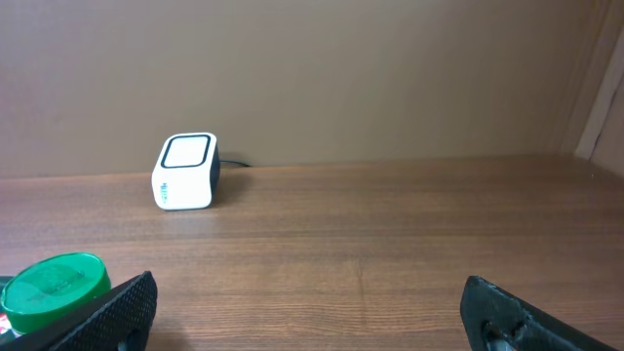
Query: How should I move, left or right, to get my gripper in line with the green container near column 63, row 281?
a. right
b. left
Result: b
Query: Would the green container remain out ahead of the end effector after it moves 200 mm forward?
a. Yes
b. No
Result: b
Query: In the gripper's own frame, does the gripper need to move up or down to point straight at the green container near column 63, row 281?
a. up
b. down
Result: b
